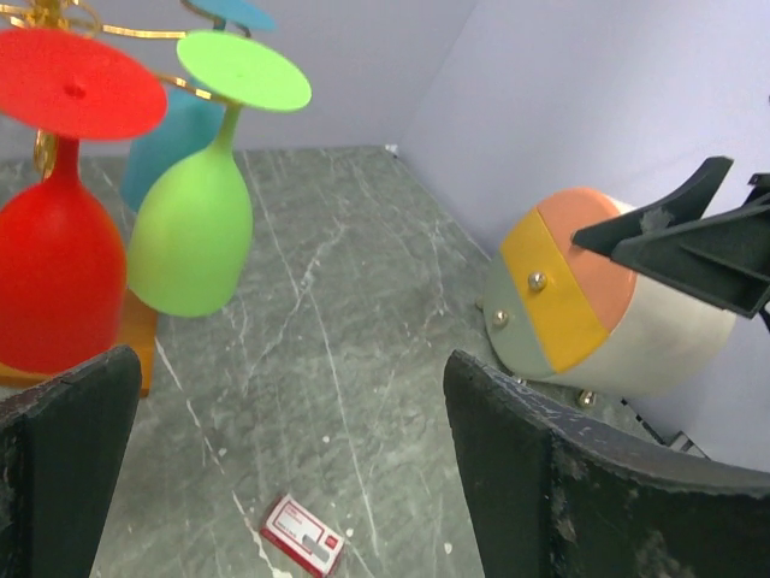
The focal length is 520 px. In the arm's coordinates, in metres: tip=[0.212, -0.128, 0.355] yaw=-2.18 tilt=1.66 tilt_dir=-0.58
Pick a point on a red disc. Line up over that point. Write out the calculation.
Red disc: at (55, 78)
Where the gripper would land: below the picture
Gap right in the picture ≈ -0.103 m
Gap up in the picture ≈ 0.116 m
Picture right, in the arm's axes = (cos(yaw), sin(yaw)) = (cos(-2.18), sin(-2.18)) = (-0.572, -0.820)
Picture up, in the arm's axes = (-sin(yaw), cos(yaw)) = (0.820, -0.572)
Move = gap right * picture right + gap up * picture up = -0.103 * (-0.572, -0.820) + 0.116 * (0.820, -0.572) = (0.154, 0.018) m
Goal = tip + move = (0.212, -0.128) + (0.154, 0.018) = (0.366, -0.110) m
Distance to move = sqrt(0.154^2 + 0.018^2) = 0.155 m
Lined up to begin with (within 0.02 m)? 0.155 >= 0.02, so no
